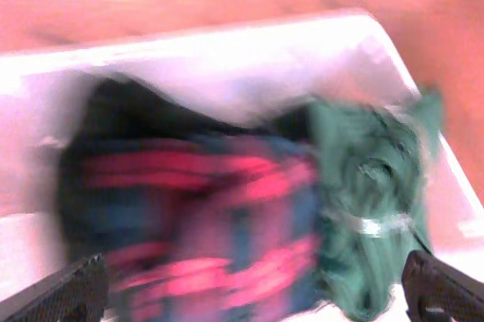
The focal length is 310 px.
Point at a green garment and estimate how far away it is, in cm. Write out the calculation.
Pixel: (367, 144)
Edge pixels: (375, 110), (385, 307)
Apparent size = √((385 - 375)² + (307 - 110)²) = 197 px
Real size ≈ 16.1 cm
Depth = focal length · real size / apparent size = 310 · 16.1 / 197 = 25.3 cm
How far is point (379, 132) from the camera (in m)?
0.253
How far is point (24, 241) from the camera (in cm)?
28.2
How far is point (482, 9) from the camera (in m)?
0.712
